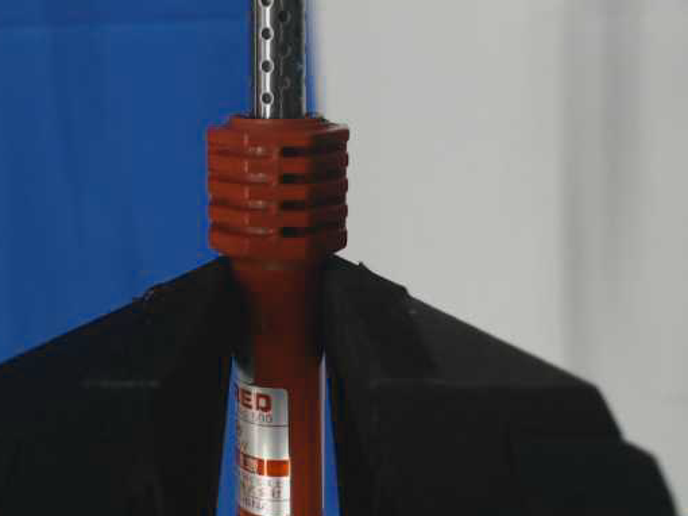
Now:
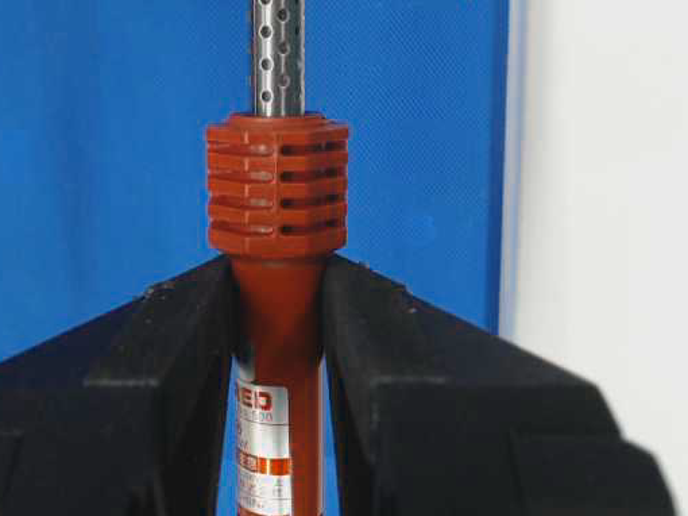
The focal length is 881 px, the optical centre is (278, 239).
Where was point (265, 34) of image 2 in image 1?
moved
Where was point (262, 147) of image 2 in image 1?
moved
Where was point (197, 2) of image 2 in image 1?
out of view
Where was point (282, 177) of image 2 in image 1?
moved
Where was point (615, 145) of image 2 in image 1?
out of view
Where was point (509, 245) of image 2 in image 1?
out of view
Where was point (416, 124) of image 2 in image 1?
out of view
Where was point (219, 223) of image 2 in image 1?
moved
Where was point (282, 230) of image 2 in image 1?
moved
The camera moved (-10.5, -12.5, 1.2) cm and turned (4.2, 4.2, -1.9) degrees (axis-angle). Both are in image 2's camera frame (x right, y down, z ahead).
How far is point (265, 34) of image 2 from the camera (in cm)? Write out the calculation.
Match in image 1: it moved, so can't triangulate
Depth: about 14.9 cm
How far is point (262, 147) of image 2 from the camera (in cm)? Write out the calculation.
Match in image 1: it moved, so can't triangulate
Depth: about 14.4 cm
